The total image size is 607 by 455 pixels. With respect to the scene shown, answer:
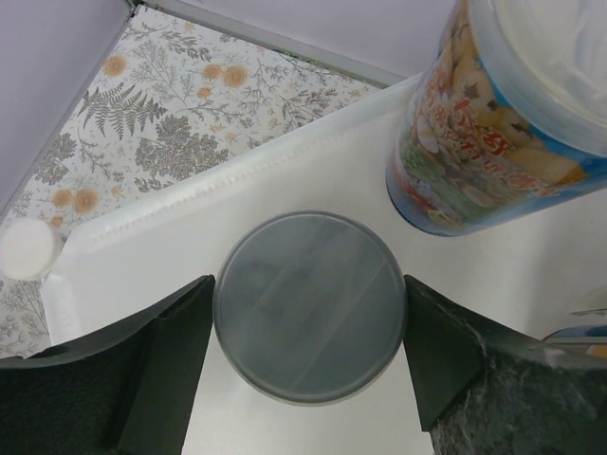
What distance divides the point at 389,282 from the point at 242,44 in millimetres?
584

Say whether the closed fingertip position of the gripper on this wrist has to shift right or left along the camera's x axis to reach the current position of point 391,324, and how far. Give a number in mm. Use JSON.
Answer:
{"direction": "right", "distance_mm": 29}

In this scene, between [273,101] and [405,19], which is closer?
[405,19]

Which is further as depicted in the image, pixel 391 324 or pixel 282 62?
pixel 282 62

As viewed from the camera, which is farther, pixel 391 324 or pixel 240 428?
pixel 240 428

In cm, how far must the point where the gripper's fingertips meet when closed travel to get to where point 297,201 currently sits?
6.8

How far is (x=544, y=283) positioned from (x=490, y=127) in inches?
5.51

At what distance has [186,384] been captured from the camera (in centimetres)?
11.3

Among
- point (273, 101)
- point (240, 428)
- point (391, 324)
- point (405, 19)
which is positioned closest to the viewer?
point (391, 324)

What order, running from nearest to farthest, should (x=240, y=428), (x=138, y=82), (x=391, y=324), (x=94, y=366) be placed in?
1. (x=94, y=366)
2. (x=391, y=324)
3. (x=240, y=428)
4. (x=138, y=82)

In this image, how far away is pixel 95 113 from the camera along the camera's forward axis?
0.601 metres

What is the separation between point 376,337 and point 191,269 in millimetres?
119

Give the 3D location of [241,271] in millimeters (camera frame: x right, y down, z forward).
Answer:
(-23, 14, 132)

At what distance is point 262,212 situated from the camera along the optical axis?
20.7 centimetres

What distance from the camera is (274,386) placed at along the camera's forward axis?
12.1 cm

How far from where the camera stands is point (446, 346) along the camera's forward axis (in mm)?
92

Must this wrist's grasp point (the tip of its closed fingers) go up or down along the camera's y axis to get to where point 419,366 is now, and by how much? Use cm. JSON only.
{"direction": "down", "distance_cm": 2.3}

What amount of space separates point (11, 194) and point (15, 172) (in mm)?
39

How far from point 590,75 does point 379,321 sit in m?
0.086

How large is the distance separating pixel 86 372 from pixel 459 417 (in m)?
0.078

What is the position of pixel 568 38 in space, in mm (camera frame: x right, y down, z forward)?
(46, -34, 64)

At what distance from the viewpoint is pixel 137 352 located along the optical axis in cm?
8.3

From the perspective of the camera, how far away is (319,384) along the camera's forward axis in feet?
0.395

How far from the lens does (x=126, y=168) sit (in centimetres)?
57.1

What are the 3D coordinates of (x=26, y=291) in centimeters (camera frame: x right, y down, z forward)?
(-41.8, 8.9, 54.6)

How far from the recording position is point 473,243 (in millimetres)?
196

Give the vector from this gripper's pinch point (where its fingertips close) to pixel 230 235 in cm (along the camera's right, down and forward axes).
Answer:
(-4.1, -1.6, 5.7)
